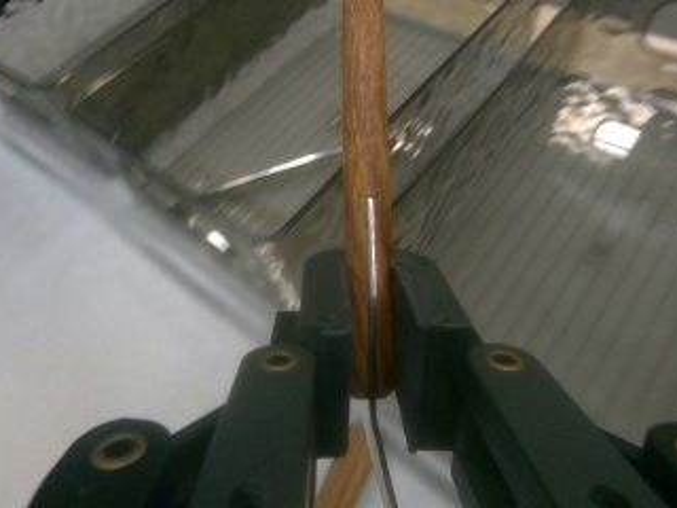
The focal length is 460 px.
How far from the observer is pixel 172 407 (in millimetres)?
226

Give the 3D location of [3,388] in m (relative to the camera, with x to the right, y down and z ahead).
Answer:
(-0.179, 0.072, 0.238)

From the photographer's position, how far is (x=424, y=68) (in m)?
0.341

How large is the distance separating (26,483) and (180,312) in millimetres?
106

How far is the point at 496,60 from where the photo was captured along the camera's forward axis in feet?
0.840

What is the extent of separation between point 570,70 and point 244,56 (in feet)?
0.738

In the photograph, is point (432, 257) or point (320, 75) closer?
point (432, 257)

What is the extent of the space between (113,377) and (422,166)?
0.188 meters

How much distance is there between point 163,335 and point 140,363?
0.059 ft

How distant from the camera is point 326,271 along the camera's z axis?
0.090 metres

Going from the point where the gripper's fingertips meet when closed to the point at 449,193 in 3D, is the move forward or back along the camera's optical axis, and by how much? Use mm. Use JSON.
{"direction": "forward", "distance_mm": 127}

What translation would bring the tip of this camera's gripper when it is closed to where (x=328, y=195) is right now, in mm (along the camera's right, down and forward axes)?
(-10, -31, 85)

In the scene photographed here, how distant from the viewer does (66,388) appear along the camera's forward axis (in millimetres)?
236

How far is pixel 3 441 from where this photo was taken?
223 mm

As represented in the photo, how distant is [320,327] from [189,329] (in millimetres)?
195

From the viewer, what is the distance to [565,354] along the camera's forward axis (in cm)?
22.2

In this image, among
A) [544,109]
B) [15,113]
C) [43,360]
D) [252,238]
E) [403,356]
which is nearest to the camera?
[403,356]

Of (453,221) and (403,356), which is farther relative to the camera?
(453,221)

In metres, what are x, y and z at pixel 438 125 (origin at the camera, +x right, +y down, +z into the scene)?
(0.053, -0.067, 0.243)

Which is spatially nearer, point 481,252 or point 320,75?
point 481,252

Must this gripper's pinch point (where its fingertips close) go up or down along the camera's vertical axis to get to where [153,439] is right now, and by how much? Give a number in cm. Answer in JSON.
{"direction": "down", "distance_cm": 1.7}

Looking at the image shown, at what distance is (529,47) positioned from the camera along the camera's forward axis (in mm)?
228

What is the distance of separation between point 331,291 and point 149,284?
21.2 cm

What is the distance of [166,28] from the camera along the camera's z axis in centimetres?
27.7

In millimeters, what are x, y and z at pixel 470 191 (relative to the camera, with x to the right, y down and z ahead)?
(76, -36, 266)

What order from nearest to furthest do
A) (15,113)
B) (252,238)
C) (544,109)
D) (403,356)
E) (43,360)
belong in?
(403,356), (252,238), (43,360), (544,109), (15,113)

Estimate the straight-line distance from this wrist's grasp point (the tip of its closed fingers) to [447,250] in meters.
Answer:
0.152
